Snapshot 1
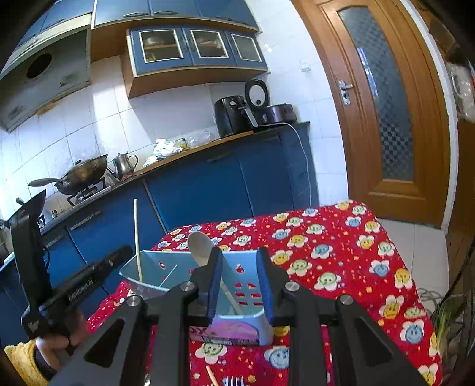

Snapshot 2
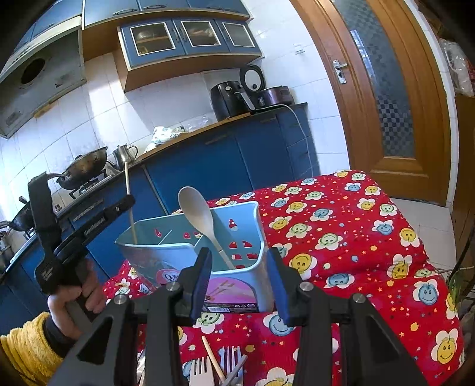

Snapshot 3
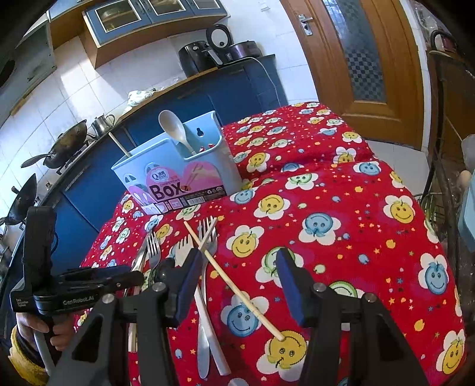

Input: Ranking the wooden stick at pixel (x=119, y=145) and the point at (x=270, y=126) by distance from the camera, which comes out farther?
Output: The point at (x=270, y=126)
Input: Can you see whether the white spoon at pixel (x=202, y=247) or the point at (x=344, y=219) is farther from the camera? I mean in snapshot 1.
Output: The point at (x=344, y=219)
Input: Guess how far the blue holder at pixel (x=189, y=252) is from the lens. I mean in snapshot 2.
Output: About 5.9 in
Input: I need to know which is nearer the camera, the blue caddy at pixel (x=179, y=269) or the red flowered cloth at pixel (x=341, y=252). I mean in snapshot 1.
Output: The blue caddy
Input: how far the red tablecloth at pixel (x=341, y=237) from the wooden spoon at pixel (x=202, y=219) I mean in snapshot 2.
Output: About 7.3 in
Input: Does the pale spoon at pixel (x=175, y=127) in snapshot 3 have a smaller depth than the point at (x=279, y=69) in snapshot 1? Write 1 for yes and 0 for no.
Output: 1
